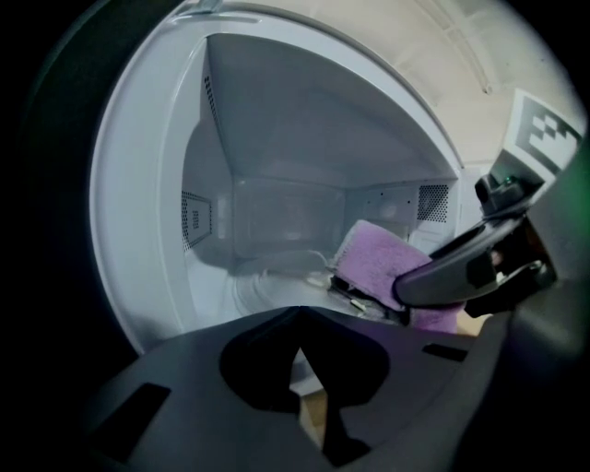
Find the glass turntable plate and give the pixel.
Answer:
(269, 289)

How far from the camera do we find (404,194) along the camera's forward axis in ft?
0.789

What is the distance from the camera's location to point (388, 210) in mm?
278

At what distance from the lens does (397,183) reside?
0.821 feet
